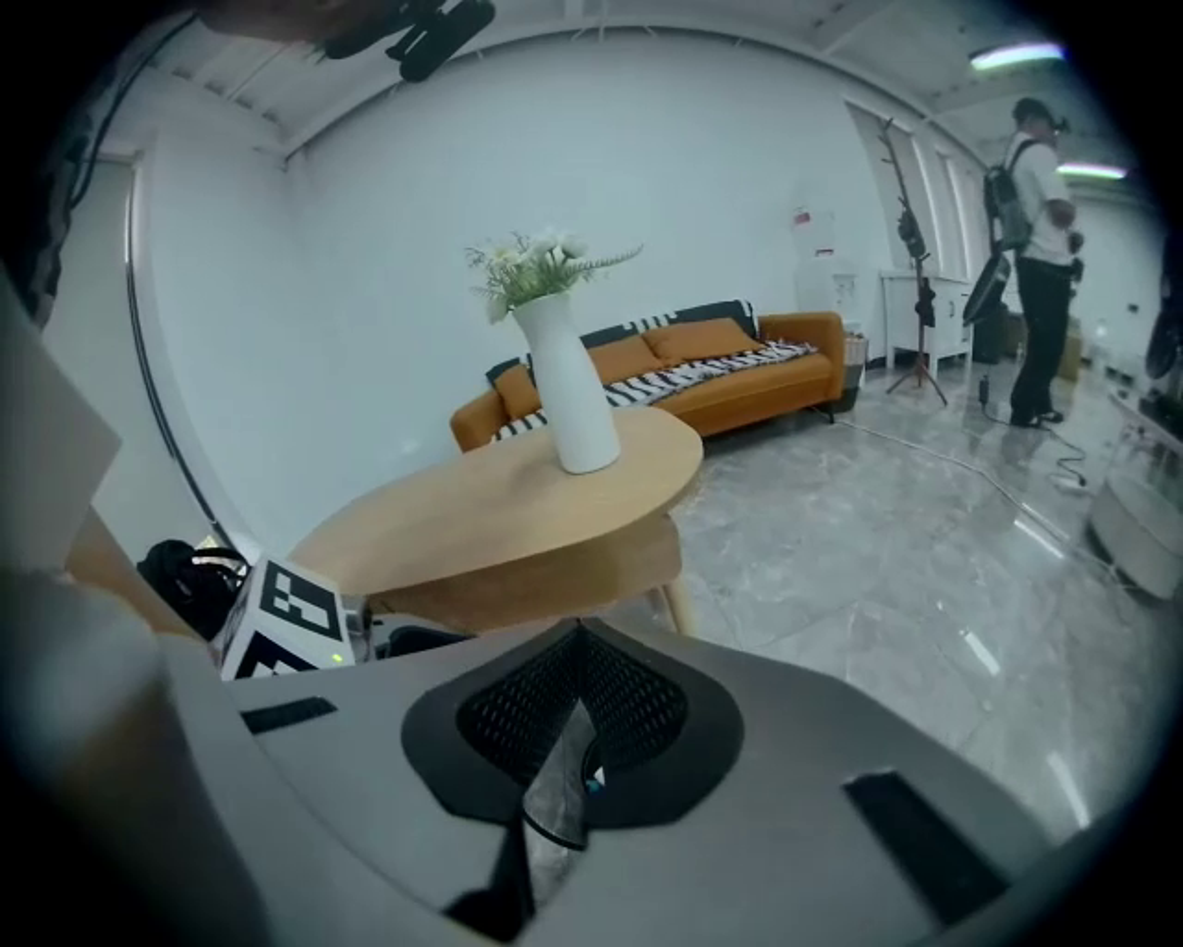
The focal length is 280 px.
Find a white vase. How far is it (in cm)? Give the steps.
Location: (577, 409)
Edge pixels: (541, 298), (596, 469)
Span in pixels = sqrt((596 - 541)^2 + (469 - 298)^2) = 180 px
True span: about 22.7 cm
Depth = focal length * true span / span in pixels = 280 * 22.7 / 180 = 35.3 cm
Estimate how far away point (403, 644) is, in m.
0.181
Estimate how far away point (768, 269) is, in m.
1.245
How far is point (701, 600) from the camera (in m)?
0.632
